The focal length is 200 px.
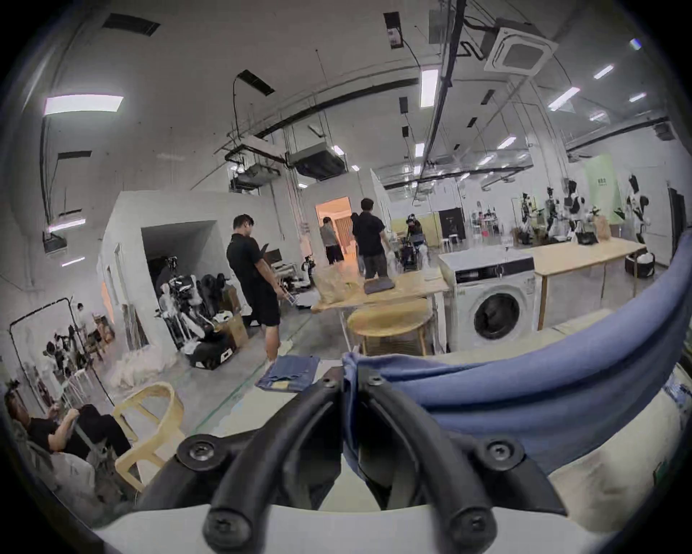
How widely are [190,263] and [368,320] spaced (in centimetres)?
520.6

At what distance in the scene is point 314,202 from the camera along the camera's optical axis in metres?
6.186

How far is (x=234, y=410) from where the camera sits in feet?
2.217

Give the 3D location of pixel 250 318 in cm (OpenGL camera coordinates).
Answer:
(-165.9, -70.9, -327.6)

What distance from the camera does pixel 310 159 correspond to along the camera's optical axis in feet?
14.848

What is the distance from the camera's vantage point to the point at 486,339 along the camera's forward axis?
1.138 meters

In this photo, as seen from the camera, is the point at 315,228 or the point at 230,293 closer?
the point at 230,293

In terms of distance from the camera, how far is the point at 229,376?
1929mm

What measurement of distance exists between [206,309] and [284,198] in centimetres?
378.2

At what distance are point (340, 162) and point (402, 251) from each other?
427.2 centimetres

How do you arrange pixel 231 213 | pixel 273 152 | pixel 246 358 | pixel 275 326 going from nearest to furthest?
pixel 275 326 < pixel 246 358 < pixel 273 152 < pixel 231 213

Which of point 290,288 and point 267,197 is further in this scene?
point 267,197

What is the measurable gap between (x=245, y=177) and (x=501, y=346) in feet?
19.317

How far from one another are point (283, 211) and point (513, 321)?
6.031 meters

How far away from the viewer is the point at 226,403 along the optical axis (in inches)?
58.63

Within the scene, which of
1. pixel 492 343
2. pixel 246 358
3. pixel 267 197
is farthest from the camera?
pixel 267 197

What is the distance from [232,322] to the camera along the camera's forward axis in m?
2.618

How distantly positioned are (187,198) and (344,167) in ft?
14.378

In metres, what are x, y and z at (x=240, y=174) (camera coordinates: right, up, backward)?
(-2.798, 2.730, -4.518)

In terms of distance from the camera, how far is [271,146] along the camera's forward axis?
3511 millimetres

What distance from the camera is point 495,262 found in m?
1.035

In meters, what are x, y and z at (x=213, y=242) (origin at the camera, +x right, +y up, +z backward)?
(-3.183, 0.854, -4.225)

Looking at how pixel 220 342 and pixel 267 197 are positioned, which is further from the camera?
pixel 267 197
